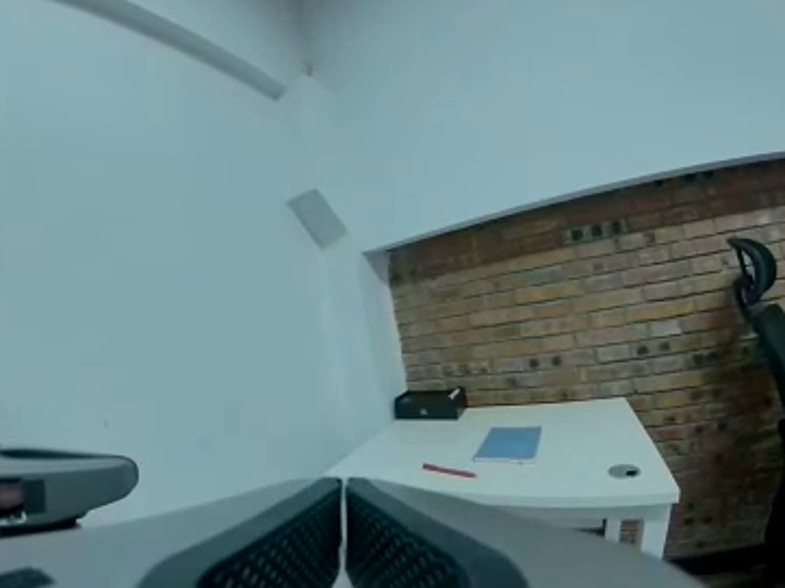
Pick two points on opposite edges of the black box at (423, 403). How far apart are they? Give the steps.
Physical size ≈ 25.2 cm
Opposite edges: (395, 403), (465, 403)
Apparent size = 465 - 395 = 70 px
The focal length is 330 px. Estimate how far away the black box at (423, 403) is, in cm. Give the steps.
Distance = focal length × physical size / apparent size = 330 × 25.2 / 70 = 118.8 cm
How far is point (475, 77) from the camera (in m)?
0.923
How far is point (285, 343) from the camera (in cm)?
106.3
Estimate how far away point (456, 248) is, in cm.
119.3
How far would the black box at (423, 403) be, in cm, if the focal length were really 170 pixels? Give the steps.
Distance = focal length × physical size / apparent size = 170 × 25.2 / 70 = 61.2 cm
